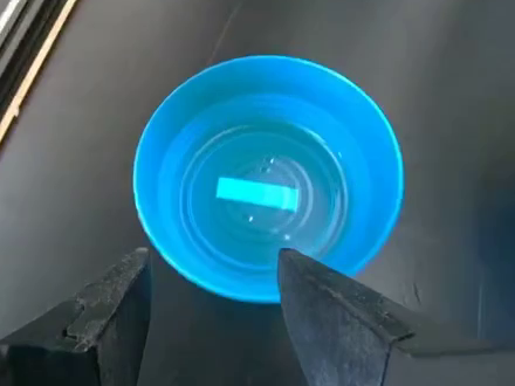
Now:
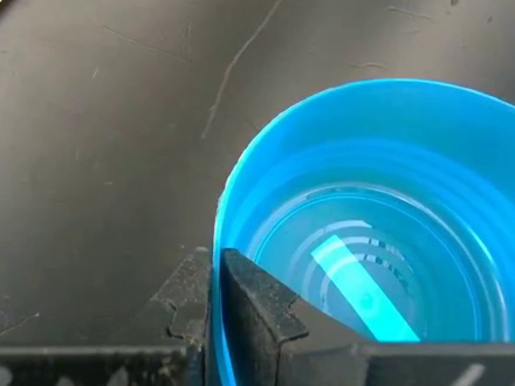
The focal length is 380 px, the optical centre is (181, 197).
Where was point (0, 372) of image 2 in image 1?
on the gripper
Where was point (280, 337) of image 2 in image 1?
on the gripper
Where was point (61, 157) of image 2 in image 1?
[94, 174]
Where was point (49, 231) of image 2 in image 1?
[94, 223]
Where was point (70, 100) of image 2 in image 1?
[94, 134]
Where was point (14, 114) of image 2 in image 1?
[59, 151]
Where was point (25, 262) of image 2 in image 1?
[82, 246]
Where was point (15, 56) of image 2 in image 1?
[52, 111]
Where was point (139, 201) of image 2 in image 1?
hidden
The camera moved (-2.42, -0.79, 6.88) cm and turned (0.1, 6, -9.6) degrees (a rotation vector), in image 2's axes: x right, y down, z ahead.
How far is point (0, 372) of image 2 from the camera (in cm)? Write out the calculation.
Same point in image 1: it moves with the camera, so can't triangulate
Depth by eye ≈ 3.5 cm
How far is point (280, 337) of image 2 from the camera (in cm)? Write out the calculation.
Same point in image 1: it moves with the camera, so can't triangulate
Depth by eye ≈ 5.9 cm
